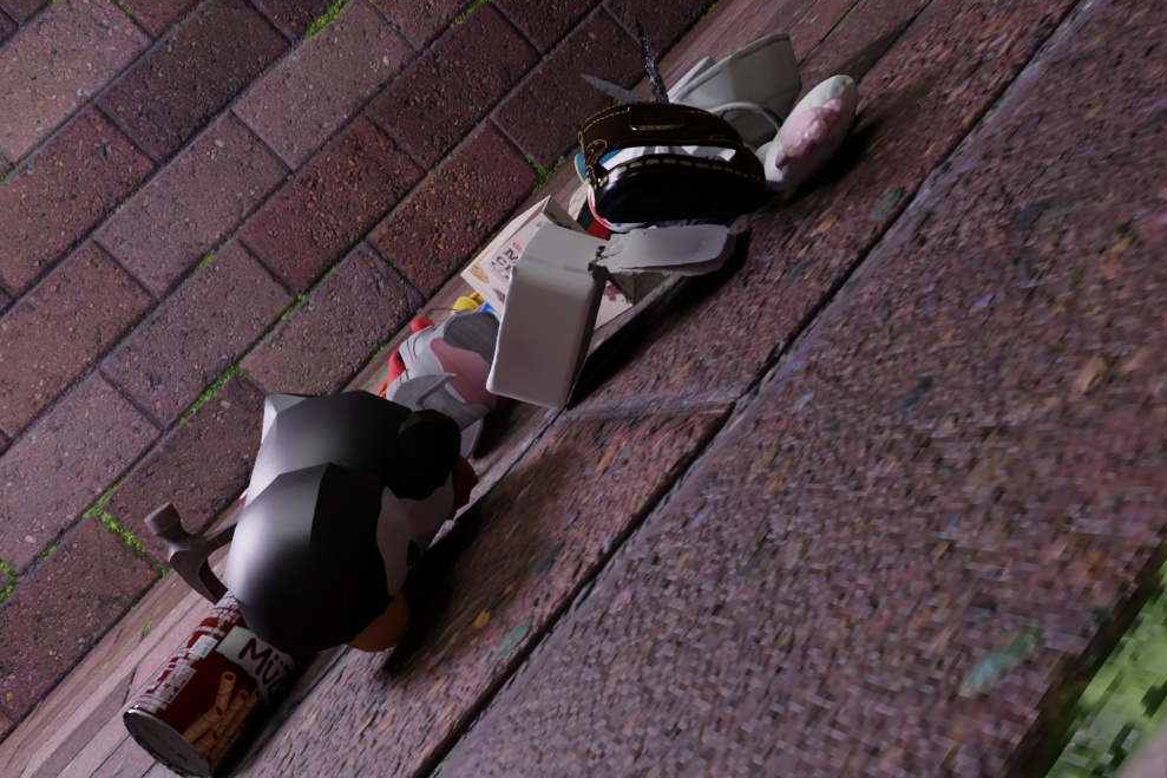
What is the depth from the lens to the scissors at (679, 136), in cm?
81.1
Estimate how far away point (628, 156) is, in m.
0.934
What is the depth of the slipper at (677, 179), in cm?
69.1
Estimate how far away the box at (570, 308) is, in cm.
70.0
